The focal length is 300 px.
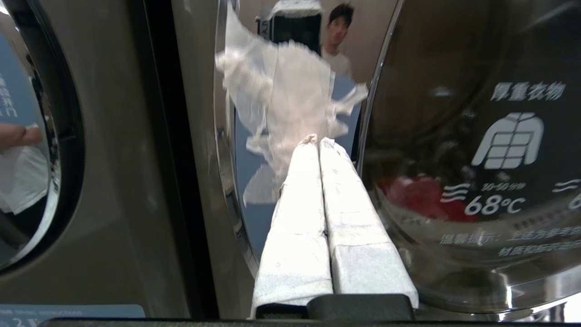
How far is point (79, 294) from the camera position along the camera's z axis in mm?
396

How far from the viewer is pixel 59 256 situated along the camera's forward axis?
36.2cm

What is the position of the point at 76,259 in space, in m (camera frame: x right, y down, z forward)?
(-0.264, 0.114, 0.363)

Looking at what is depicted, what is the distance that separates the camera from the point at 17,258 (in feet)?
1.184

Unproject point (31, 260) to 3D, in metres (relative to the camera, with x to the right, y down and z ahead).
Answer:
(-0.322, 0.117, 0.365)

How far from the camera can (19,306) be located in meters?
0.404

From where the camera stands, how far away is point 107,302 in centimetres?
40.3

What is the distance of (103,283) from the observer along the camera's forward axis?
38.3 cm

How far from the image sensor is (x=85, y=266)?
1.209 feet

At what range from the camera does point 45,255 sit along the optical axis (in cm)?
36.2
